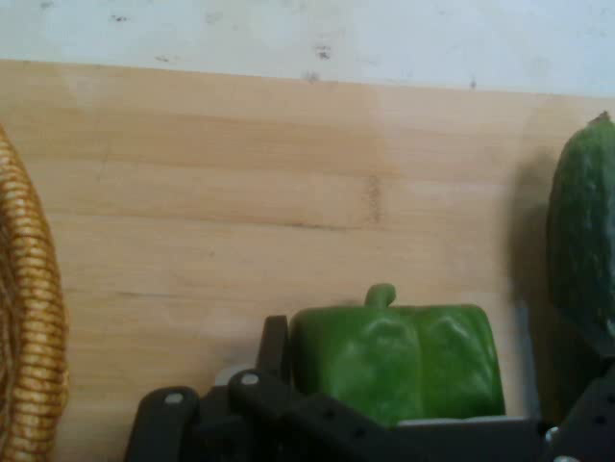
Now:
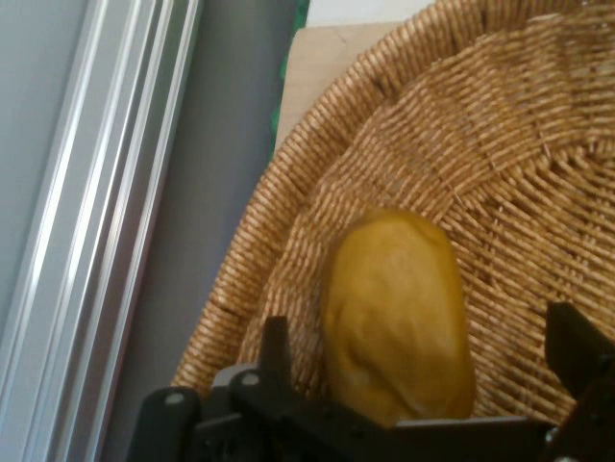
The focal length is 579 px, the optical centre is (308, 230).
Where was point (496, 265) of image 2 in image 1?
out of view
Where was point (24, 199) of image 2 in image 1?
out of view
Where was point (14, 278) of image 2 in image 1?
out of view
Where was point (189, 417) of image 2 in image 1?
on the gripper
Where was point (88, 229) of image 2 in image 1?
out of view
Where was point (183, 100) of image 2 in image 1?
out of view
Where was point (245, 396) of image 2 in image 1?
on the gripper
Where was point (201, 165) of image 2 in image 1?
out of view
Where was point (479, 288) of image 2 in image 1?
out of view
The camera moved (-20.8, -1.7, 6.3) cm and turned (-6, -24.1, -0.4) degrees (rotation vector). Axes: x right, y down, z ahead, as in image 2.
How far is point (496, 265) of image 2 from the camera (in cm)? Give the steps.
Match in image 1: out of view, so can't triangulate
Depth by eye ≈ 23.7 cm
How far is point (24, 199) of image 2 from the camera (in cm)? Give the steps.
Match in image 1: out of view, so can't triangulate
Depth by eye ≈ 42.5 cm
